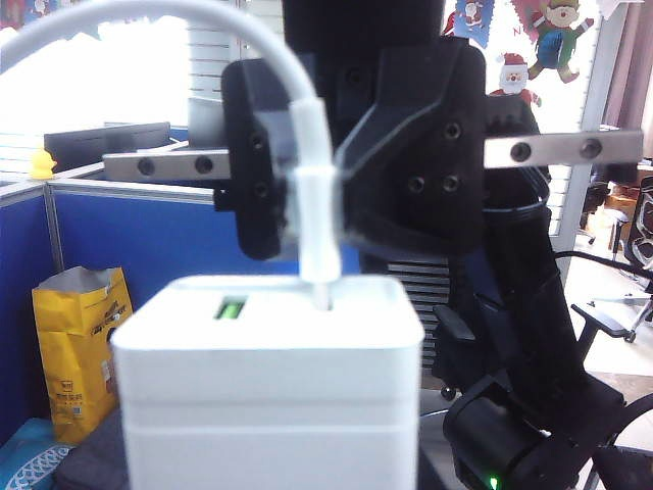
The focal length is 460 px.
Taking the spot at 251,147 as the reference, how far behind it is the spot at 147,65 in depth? roughly 180.8 cm
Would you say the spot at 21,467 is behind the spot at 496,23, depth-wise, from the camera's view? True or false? false
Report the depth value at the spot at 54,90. roughly 199.9 cm
